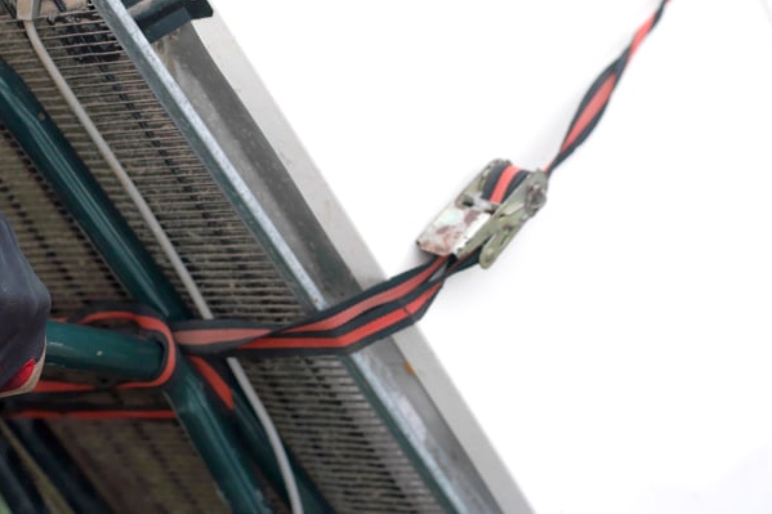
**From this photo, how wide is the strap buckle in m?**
0.05 meters

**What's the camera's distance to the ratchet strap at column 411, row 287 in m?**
1.34 meters

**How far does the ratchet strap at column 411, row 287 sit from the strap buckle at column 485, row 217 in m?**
0.07 meters

